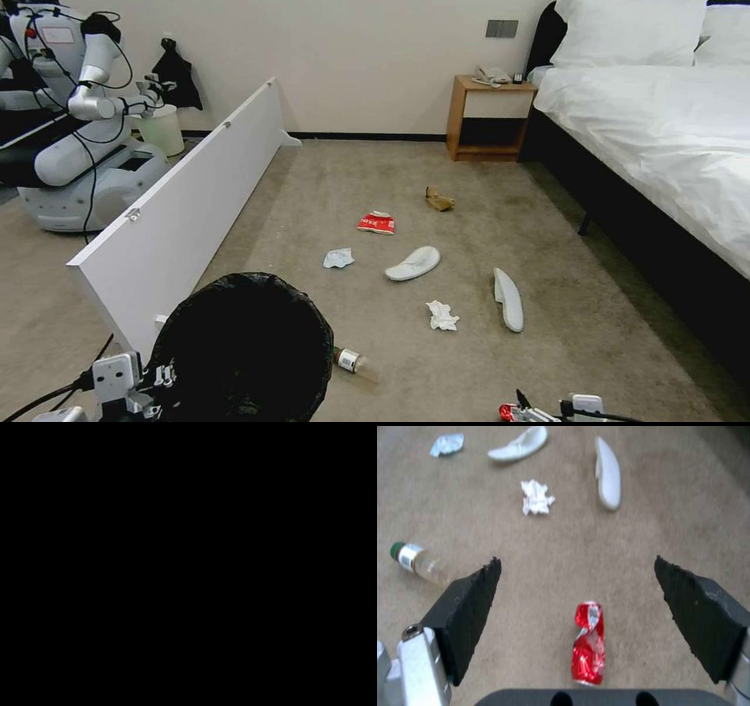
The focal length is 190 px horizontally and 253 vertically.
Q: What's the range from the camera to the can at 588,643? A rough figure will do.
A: It's about 35 cm away.
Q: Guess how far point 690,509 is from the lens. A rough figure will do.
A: Looks like 59 cm.
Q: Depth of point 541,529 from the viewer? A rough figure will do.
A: 56 cm from the camera.
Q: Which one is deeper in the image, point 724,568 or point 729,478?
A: The more distant is point 729,478.
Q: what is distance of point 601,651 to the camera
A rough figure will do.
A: Point 601,651 sits about 35 cm away.
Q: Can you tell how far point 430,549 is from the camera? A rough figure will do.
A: 53 cm, roughly.
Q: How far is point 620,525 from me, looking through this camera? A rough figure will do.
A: About 56 cm from the camera.
